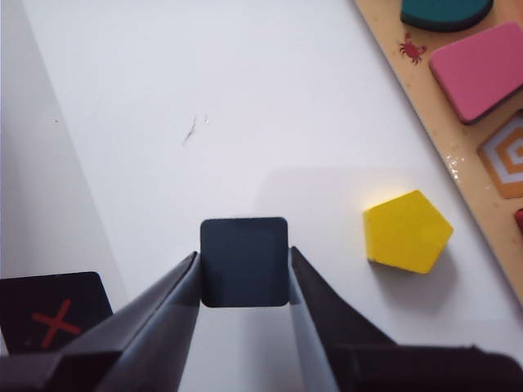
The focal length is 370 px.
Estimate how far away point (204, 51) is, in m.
0.182
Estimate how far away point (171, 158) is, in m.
0.176
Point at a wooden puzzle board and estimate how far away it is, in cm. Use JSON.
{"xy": [456, 140], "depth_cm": 16.1}
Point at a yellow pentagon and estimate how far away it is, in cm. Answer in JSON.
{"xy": [407, 233], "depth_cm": 15.6}
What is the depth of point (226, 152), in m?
0.175
